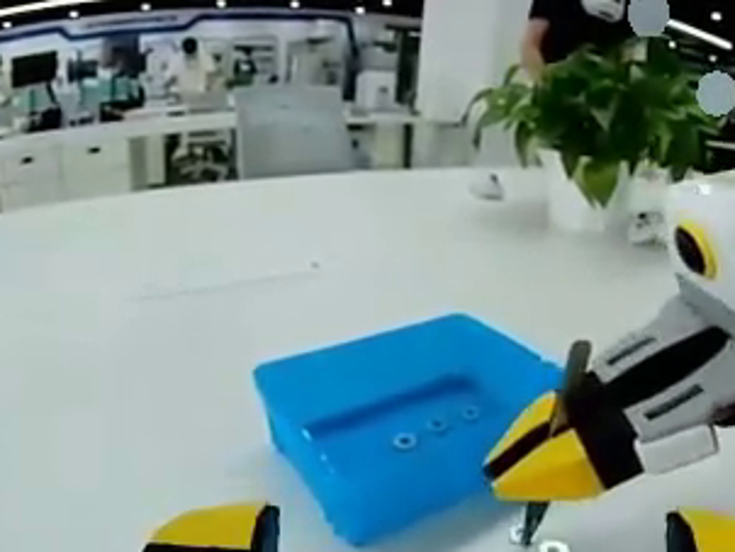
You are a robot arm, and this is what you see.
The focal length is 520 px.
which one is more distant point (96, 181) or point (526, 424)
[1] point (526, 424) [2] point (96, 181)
[2] point (96, 181)
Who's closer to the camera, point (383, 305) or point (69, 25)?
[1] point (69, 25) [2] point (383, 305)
[2] point (383, 305)
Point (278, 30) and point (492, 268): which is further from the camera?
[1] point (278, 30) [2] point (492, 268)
[1] point (278, 30)
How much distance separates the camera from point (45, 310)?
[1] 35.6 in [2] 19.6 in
[2] 19.6 in
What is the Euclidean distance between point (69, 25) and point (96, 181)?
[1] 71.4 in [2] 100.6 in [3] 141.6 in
[3] 141.6 in
